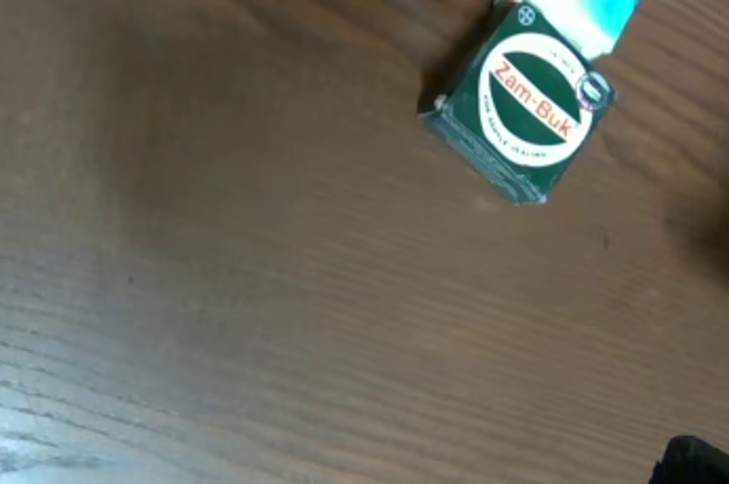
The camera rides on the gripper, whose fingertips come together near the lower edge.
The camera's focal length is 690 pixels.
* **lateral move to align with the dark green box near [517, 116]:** 8.3 centimetres right
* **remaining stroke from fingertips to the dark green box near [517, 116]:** 20.7 centimetres
